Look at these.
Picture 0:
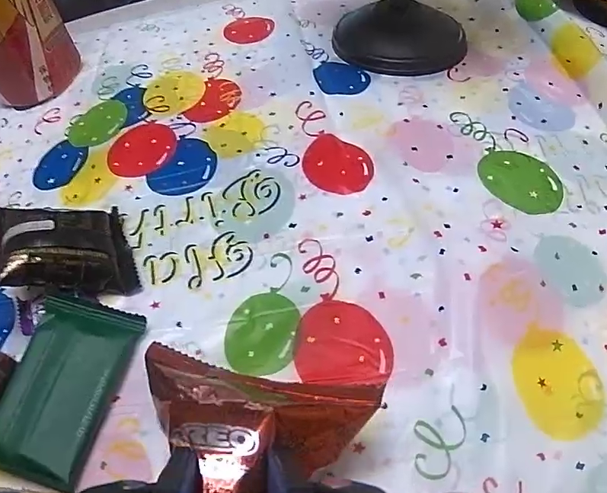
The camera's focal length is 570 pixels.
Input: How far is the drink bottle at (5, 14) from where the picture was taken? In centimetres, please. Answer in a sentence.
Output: The depth is 34.5 centimetres.
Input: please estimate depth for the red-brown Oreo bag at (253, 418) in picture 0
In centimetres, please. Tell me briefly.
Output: Roughly 14.6 centimetres.
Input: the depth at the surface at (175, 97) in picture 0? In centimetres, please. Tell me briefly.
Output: Roughly 37.6 centimetres from the viewpoint.
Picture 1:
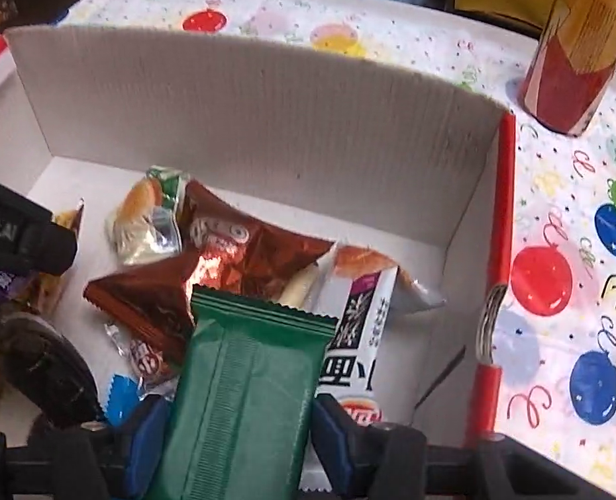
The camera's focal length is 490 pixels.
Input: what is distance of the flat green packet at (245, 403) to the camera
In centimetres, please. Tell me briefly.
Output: Somewhere near 14.0 centimetres.
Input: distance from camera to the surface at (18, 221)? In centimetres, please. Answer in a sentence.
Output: It's roughly 9.4 centimetres from the lens.
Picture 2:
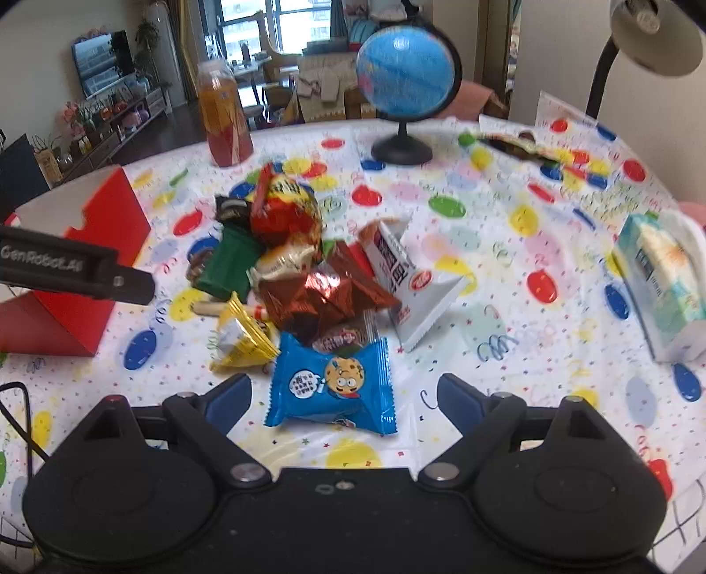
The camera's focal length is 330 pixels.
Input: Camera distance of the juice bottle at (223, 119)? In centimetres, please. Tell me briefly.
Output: Looks like 42.9 centimetres.
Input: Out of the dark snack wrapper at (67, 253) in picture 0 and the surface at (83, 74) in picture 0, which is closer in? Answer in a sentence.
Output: The nearer one is the dark snack wrapper at (67, 253) in picture 0.
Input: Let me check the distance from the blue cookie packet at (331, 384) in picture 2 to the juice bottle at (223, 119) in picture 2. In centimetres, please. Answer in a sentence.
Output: It's about 43.9 centimetres.
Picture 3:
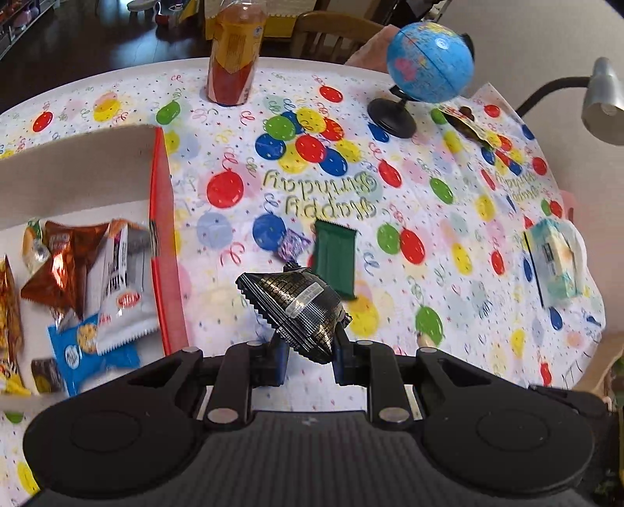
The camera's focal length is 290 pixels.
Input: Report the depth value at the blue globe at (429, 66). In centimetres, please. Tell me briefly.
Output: Around 31.0 centimetres.
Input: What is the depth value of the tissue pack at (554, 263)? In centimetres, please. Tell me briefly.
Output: Approximately 39.6 centimetres.
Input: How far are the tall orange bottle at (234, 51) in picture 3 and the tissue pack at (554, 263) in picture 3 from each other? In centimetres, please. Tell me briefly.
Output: approx 61.6 centimetres
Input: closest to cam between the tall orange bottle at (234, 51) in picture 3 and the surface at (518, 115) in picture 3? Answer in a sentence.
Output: Pretty sure it's the tall orange bottle at (234, 51) in picture 3.
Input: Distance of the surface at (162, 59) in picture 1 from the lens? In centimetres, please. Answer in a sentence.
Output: It's 23.5 centimetres away.
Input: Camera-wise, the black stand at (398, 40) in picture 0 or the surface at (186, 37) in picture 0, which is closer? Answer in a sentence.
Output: The black stand at (398, 40) in picture 0 is nearer.
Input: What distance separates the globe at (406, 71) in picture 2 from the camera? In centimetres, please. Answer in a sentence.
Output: That's 32.9 centimetres.
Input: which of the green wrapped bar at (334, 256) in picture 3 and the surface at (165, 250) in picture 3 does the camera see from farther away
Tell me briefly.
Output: The green wrapped bar at (334, 256) in picture 3, by depth.
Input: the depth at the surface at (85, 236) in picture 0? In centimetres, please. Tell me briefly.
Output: 26.0 centimetres.
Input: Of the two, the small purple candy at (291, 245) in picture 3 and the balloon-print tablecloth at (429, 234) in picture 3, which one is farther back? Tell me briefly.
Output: The balloon-print tablecloth.
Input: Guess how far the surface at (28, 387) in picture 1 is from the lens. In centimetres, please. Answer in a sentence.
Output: I'd say 17.2 centimetres.
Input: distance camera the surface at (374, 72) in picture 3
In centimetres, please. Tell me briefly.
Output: About 52.9 centimetres.
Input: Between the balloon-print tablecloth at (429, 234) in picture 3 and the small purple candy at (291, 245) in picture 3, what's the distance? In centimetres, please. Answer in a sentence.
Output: It comes to 20.0 centimetres.
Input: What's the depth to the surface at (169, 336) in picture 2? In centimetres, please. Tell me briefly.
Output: 27.9 centimetres.
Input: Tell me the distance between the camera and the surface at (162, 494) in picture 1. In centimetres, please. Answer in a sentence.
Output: That's 11.8 centimetres.
